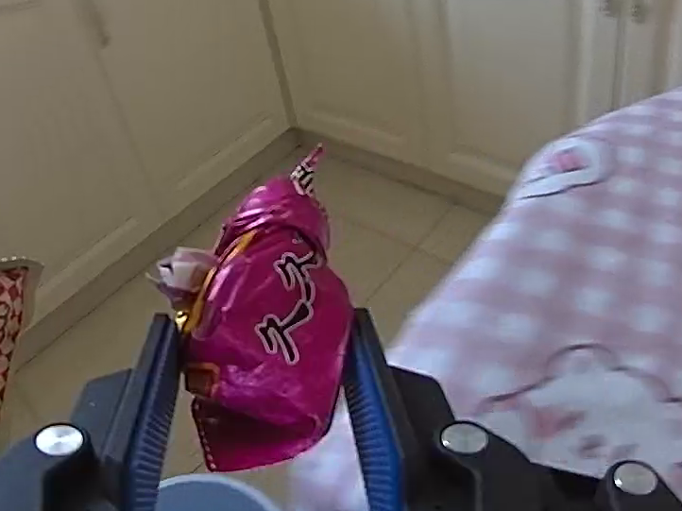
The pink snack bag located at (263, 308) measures 34 millimeters across.
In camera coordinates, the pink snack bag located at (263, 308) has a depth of 112 millimeters.
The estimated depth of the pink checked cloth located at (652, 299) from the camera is 186 millimeters.
